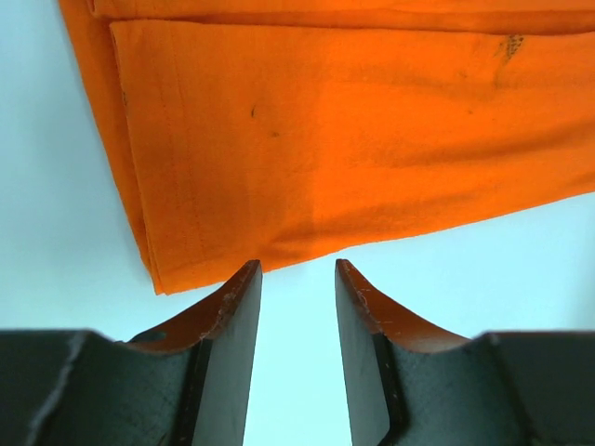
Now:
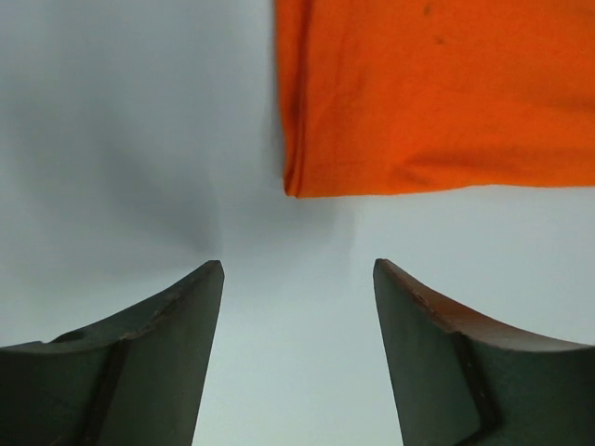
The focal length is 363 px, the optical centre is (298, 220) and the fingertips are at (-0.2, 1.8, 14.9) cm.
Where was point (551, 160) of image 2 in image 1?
[424, 209]
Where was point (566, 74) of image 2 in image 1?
[418, 134]
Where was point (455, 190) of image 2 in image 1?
[327, 256]
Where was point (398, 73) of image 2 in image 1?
[239, 170]
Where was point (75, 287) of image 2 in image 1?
out of view
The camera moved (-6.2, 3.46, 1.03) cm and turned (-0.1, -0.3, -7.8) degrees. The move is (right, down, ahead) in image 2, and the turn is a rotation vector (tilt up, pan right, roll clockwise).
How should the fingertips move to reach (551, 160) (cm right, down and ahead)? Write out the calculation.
In image 1: (424, 209)
Lens distortion: small
With the camera's turn undone = (424, 209) rotated by (0.1, 0.3, 7.8) degrees = (427, 226)
Shift in x = 427 - 551 = -124 px
Pixels from centre = 427 - 298 = 129 px
Depth = (focal length * move right - pixels from centre * move ahead) / shift = (363 * (-6.2) - 129 * 1.03) / (-124) = (-2250.6 - 132.87) / (-124) = -2383.47 / (-124) = 19.2 cm
Right of the camera ≈ 13.6 cm
Down from the camera ≈ -3.2 cm
Offset = (right, down, depth) - fingertips = (13.6, -3.2, 19.2) - (-0.2, 1.8, 14.9) = (13.8, -5.0, 4.3) cm
Would the fingertips close on that exact spot? no
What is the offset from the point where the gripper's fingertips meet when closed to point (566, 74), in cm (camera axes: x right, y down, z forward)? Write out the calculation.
In image 1: (418, 134)
Lens distortion: small
With the camera's turn undone = (418, 134) rotated by (0.1, 0.3, 7.8) degrees = (431, 150)
Shift in x = 431 - 566 = -135 px
Pixels from centre = 431 - 298 = 133 px
Depth = (focal length * move right - pixels from centre * move ahead) / shift = (363 * (-6.2) - 133 * 1.03) / (-135) = (-2250.6 - 136.99) / (-135) = -2387.59 / (-135) = 17.7 cm
Right of the camera ≈ 13.3 cm
Down from the camera ≈ -7.2 cm
Offset = (right, down, depth) - fingertips = (13.3, -7.2, 17.7) - (-0.2, 1.8, 14.9) = (13.5, -9.0, 2.8) cm
Would the fingertips close on that exact spot? no
